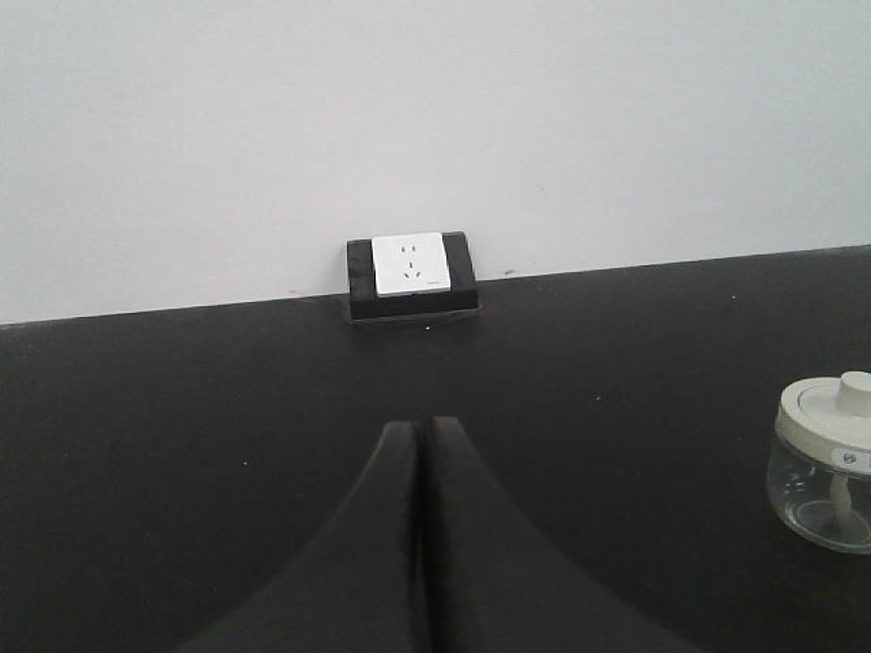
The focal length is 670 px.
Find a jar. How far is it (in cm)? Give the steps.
Position in the image: (825, 461)
Edges: (817, 377), (817, 544)
Size in pixels = 544 − 377 = 167 px
Physical size ≈ 9.7 cm
Distance from the camera = focal length × physical size ÷ size in pixels = 670 × 9.7 ÷ 167 = 38.9 cm
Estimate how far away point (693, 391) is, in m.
0.57
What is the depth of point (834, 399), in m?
0.39
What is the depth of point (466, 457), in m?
0.10
